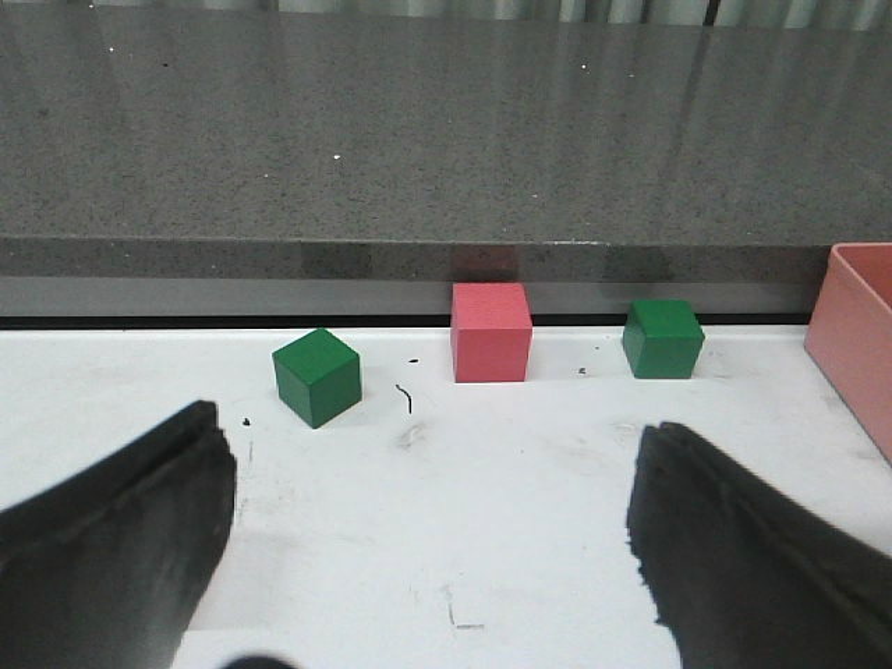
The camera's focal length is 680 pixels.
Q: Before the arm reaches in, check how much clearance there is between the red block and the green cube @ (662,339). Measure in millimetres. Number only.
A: 91
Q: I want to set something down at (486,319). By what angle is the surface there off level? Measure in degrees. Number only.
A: 1
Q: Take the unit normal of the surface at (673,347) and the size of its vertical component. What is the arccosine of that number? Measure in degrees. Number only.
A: 90
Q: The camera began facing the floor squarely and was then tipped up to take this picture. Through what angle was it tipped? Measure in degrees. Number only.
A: 49
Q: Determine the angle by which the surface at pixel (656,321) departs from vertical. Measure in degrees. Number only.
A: 87
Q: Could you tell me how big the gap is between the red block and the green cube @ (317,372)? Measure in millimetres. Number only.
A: 76
